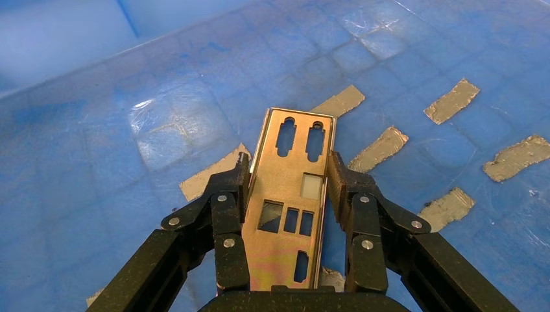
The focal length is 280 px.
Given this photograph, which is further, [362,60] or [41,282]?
[362,60]

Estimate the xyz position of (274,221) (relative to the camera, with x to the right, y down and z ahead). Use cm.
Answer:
(-0.1, 4.1, 18.6)

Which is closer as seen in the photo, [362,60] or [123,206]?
[123,206]

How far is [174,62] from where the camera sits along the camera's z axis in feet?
0.926

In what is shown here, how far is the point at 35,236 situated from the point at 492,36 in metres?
0.432

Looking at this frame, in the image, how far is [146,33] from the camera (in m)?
0.306

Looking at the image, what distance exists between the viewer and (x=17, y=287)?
183mm

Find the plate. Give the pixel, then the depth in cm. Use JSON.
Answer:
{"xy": [279, 182], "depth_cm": 19.7}

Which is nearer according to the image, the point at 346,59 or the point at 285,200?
the point at 285,200

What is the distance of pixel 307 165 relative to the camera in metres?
0.203

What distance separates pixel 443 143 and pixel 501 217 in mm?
64

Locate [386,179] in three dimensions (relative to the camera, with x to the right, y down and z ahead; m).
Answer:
(0.081, 0.014, 0.207)

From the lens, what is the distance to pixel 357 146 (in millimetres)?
222

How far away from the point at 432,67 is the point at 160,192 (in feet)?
0.855

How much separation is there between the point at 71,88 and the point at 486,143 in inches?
14.71

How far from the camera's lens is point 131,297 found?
3.06 inches

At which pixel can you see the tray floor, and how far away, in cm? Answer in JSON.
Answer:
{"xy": [130, 98], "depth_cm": 26.2}

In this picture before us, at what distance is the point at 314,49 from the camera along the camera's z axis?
0.279 meters

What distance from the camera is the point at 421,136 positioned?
223mm
